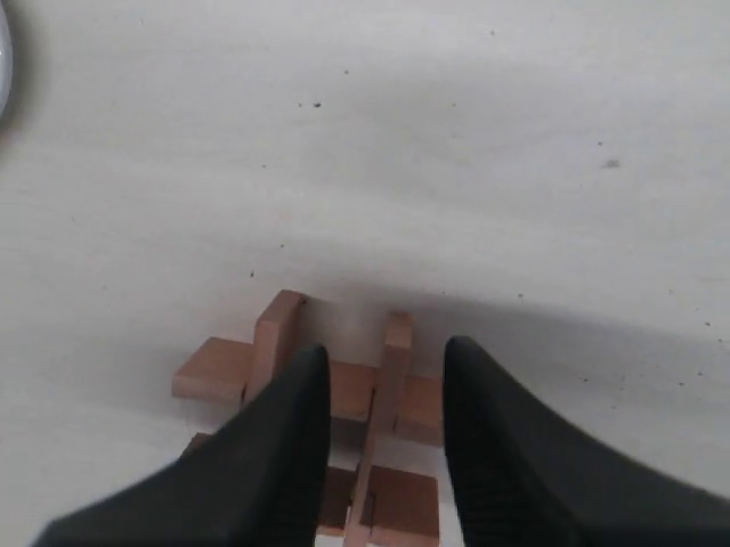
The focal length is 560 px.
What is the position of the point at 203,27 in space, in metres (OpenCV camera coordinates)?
(-0.042, -0.058, 0.147)

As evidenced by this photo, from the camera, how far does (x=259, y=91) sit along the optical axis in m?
0.149

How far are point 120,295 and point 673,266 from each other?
0.505 feet

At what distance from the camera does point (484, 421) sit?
0.085 m

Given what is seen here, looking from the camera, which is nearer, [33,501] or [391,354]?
[391,354]

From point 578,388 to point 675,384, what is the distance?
26 mm

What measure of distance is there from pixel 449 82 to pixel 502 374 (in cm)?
8.0

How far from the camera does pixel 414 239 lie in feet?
0.506

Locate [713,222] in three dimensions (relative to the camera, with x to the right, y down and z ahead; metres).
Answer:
(0.090, -0.007, 0.147)

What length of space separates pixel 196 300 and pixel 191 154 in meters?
0.042

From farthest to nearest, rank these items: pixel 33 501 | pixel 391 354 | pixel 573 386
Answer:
1. pixel 33 501
2. pixel 573 386
3. pixel 391 354

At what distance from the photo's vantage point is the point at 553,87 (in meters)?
0.143

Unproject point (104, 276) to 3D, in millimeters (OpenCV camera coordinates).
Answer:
(-75, 7, 164)

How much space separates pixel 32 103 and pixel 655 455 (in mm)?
200

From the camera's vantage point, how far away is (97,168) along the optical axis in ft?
0.516

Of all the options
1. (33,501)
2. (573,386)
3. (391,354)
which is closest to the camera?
(391,354)

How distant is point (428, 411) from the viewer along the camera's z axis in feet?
0.482

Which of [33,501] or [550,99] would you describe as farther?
[33,501]

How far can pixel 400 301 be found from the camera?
0.159 meters

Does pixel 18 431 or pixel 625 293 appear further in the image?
pixel 18 431

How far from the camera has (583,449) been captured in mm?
73

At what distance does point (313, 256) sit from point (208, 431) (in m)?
0.065

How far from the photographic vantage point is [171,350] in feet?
0.551
